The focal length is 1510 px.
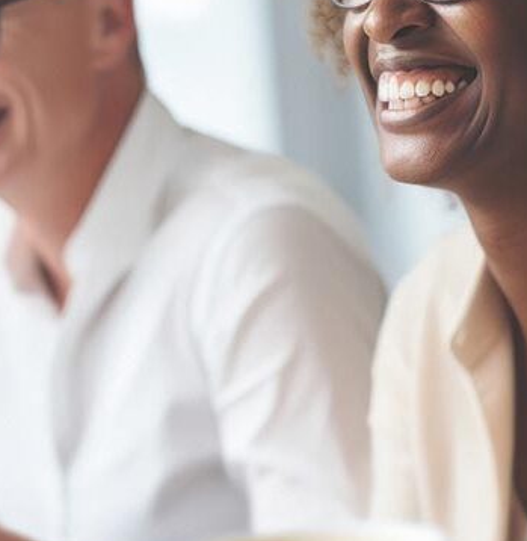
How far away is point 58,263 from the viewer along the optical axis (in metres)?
1.91

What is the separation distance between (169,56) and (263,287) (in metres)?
4.72

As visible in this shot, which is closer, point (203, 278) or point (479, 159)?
point (479, 159)

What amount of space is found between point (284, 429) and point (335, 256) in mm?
198

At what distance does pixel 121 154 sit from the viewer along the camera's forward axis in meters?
1.79

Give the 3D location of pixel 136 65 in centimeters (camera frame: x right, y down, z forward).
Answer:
(-16, -26, 189)

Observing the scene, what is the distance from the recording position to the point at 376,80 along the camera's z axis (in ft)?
4.01

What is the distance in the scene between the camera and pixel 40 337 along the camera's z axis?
1896mm

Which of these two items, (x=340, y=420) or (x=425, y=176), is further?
(x=340, y=420)

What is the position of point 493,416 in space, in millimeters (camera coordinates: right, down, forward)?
(189, 120, 1238)

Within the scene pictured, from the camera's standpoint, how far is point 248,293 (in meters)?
1.59

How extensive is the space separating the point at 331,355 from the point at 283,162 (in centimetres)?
30

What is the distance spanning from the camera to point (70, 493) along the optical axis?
1770 millimetres

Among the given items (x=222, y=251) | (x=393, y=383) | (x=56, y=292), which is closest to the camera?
(x=393, y=383)

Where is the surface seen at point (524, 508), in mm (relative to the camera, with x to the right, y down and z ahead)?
(215, 195, 1238)

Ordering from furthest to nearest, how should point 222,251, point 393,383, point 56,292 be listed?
point 56,292, point 222,251, point 393,383

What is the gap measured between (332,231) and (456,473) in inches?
16.9

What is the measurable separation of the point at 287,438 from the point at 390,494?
0.22 meters

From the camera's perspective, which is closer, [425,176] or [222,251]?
[425,176]

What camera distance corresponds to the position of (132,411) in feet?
5.59

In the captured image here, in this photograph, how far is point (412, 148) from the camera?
117 cm

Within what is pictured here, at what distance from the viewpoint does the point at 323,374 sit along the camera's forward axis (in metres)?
1.56

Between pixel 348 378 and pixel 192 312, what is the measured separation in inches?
8.1
